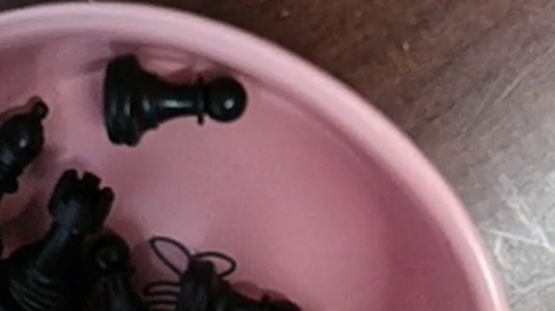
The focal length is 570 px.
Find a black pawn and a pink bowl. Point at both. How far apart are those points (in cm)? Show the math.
Black pawn: pixel (142, 100), depth ≈ 9.3 cm
Pink bowl: pixel (330, 207), depth ≈ 10.5 cm
Offset across the image ≈ 3.7 cm
Depth offset = 10.5 - 9.3 = 1.2 cm
Total distance = sqrt(offset across the image^2 + depth offset^2) = sqrt(3.7^2 + 1.2^2) = 3.9 cm
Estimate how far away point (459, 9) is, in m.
0.11
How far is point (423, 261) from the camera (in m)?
0.10
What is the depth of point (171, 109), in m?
0.10
